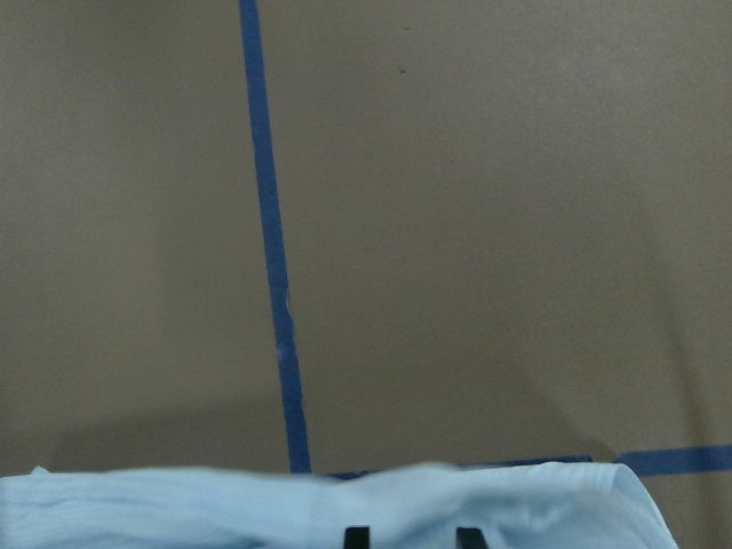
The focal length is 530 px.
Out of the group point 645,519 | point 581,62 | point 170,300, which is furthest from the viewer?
point 170,300

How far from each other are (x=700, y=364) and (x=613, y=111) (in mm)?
111

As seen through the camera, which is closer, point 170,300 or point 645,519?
point 645,519

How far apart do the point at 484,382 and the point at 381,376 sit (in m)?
0.045

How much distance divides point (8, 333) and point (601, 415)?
0.292 m

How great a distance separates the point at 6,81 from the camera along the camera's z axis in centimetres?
29.5

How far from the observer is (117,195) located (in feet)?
0.895

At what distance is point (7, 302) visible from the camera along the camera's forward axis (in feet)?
0.916

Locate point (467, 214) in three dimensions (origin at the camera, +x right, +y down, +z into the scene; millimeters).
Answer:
(45, -26, 237)

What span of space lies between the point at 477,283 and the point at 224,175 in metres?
0.134

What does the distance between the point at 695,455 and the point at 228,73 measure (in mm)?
270

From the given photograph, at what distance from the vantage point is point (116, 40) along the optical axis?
0.283m

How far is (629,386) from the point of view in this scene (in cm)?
21.5

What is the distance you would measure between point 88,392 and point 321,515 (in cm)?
13.4

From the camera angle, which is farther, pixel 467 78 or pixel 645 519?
pixel 467 78

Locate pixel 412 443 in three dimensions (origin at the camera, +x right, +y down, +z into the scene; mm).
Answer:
(19, 74, 230)

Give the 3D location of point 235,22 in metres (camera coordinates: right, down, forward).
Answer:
(-0.068, -0.128, 0.270)

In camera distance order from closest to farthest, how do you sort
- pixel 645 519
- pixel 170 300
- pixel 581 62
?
pixel 645 519, pixel 581 62, pixel 170 300

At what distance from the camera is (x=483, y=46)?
24.3 centimetres

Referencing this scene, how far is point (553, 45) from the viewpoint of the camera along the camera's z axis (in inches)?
9.35

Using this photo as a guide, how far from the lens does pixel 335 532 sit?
0.217 m

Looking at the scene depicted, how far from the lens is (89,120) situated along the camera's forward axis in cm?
28.1

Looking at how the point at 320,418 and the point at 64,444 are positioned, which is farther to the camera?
the point at 64,444
